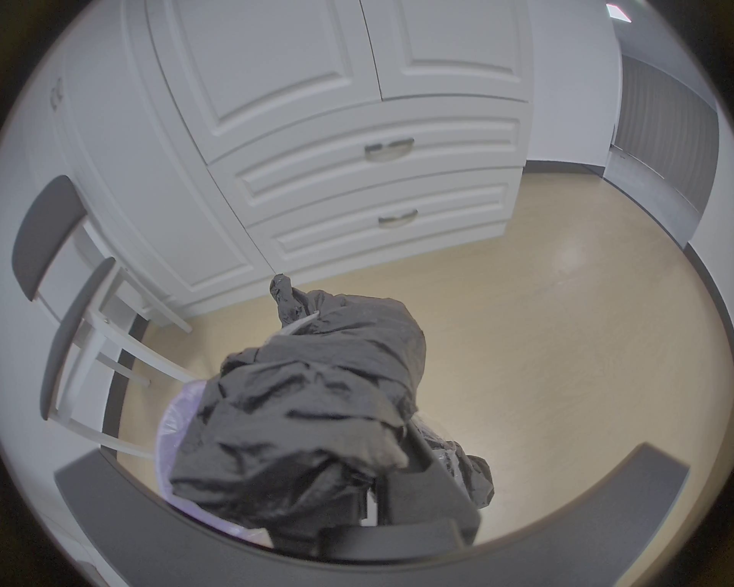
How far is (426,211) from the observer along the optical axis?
50.8 cm

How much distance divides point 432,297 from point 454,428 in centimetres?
32.8

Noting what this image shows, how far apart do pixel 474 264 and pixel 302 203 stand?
528 mm

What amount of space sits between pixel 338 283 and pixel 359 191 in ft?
0.975

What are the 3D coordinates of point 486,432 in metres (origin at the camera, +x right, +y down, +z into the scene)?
(0.238, 0.275, 0.307)

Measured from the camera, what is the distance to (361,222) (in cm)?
51.2

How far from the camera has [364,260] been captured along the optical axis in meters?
0.624

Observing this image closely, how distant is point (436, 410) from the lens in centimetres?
36.0

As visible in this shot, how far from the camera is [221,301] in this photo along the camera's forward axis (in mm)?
655

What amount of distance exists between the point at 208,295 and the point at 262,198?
17.76 inches

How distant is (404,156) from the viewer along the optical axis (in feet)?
1.275

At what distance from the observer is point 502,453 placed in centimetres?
27.2

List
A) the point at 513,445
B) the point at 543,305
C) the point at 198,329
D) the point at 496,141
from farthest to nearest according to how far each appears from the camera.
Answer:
the point at 198,329
the point at 543,305
the point at 496,141
the point at 513,445

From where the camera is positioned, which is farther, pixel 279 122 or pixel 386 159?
pixel 386 159

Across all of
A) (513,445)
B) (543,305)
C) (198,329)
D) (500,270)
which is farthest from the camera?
(198,329)

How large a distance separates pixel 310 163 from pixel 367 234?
241 millimetres

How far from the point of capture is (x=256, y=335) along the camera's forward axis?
571 mm

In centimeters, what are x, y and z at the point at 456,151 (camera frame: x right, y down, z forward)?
(21.2, -33.9, 38.3)

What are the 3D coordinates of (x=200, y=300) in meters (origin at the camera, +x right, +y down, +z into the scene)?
(-0.649, 0.025, 0.632)

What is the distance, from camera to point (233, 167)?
1.111 ft

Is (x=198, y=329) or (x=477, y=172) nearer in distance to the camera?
(x=477, y=172)

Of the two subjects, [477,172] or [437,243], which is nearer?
[477,172]

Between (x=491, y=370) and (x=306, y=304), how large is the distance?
453 millimetres
